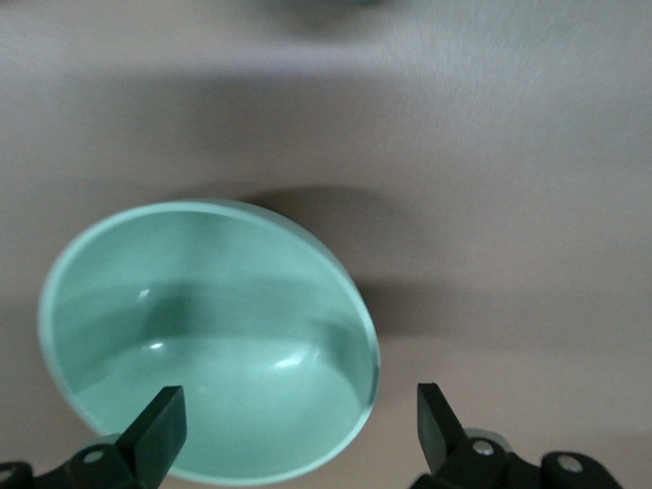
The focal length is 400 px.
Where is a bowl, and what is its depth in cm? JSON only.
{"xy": [209, 341], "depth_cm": 21.4}
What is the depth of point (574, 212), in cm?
18.3
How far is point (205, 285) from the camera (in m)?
0.203
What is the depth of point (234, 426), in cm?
20.0
